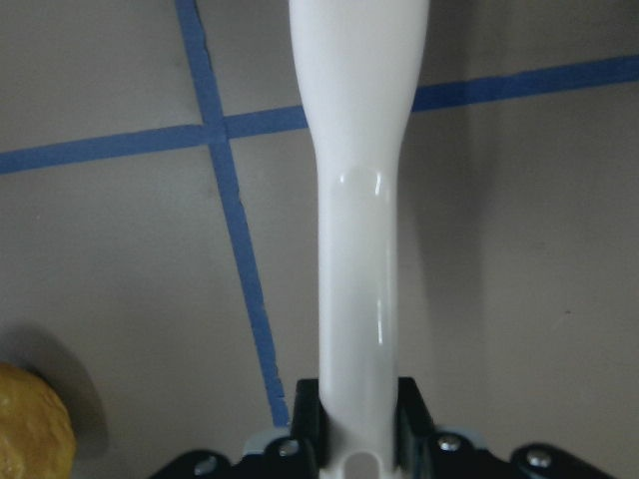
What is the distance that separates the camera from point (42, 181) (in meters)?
0.222

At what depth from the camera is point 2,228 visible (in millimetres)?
233

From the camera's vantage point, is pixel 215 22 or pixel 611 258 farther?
pixel 611 258

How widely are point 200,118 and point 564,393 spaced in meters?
0.228

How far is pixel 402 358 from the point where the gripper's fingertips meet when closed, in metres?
0.087

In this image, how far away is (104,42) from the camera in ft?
0.643

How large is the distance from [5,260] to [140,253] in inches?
2.96

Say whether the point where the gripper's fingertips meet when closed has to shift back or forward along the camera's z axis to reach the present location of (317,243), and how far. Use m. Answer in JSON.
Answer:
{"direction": "forward", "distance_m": 0.062}

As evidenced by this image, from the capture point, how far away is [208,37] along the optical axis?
192 mm

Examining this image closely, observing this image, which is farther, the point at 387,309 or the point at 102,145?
the point at 102,145

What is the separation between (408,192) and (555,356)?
0.116 metres

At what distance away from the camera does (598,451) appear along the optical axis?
252 millimetres

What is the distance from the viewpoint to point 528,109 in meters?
0.191

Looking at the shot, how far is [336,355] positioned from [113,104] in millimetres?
154

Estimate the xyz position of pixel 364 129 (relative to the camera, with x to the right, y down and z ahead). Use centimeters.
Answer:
(1.1, -2.9, 12.6)

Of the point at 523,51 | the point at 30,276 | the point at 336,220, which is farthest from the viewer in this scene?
the point at 30,276

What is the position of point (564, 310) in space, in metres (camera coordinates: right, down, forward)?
(0.116, 0.036, 0.223)

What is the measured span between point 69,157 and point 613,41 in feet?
0.784

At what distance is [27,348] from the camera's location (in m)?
0.261

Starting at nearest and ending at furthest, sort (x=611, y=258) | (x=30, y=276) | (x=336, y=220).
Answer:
(x=336, y=220)
(x=611, y=258)
(x=30, y=276)

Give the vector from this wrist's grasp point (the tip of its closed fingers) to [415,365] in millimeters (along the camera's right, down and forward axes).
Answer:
(37, 8, 82)

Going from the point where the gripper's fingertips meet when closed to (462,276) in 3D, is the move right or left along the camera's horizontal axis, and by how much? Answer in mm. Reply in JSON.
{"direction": "right", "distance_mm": 55}

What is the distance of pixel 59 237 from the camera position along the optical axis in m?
0.232

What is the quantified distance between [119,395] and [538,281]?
0.237 metres

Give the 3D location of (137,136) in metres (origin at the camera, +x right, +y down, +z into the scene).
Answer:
(-0.085, -0.046, 0.210)

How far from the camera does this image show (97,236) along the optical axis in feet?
0.754

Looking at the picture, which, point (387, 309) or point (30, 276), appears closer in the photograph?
point (387, 309)
